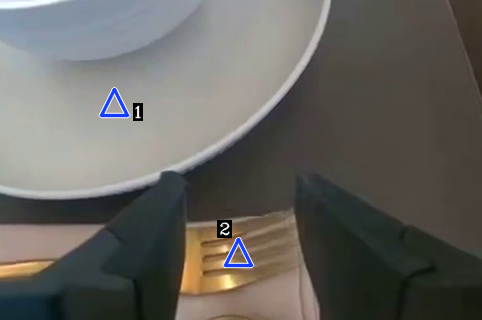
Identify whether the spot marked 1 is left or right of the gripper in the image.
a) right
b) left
b)
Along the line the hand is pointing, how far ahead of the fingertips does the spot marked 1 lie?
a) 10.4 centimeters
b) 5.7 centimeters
a)
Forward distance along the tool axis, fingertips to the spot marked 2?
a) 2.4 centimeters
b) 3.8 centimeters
b)
